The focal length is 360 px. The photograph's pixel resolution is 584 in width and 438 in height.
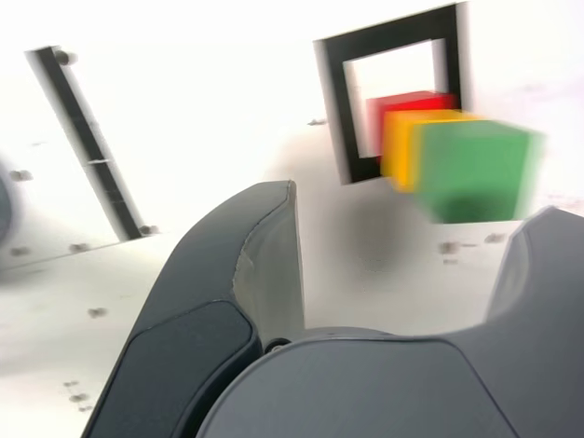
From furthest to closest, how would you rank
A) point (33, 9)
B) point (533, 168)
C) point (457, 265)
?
point (457, 265), point (533, 168), point (33, 9)

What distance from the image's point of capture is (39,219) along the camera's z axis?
0.958 ft

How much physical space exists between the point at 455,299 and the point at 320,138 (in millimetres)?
194

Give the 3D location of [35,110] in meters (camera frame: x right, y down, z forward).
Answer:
(-0.184, -0.078, 0.258)

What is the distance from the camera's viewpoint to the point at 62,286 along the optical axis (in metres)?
0.32

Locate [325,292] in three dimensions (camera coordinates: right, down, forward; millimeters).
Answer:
(30, 65, 324)

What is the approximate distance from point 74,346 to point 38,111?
0.720ft

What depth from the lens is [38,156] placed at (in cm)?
27.1

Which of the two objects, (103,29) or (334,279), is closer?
(103,29)

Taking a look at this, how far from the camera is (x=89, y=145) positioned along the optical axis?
26.9 cm

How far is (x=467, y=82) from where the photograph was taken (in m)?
0.26

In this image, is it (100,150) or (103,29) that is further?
(100,150)

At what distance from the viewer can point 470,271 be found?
319mm

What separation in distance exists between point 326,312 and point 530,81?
24.2 centimetres

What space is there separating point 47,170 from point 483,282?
0.38 metres

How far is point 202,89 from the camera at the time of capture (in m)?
0.26

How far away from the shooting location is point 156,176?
280mm

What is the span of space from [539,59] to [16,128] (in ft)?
1.24

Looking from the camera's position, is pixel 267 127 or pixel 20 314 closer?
pixel 267 127

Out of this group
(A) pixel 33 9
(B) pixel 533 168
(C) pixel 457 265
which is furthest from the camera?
(C) pixel 457 265

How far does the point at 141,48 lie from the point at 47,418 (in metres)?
0.39

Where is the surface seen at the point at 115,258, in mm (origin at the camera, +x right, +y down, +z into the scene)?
(-151, 34, 308)

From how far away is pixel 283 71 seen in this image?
25.1 centimetres
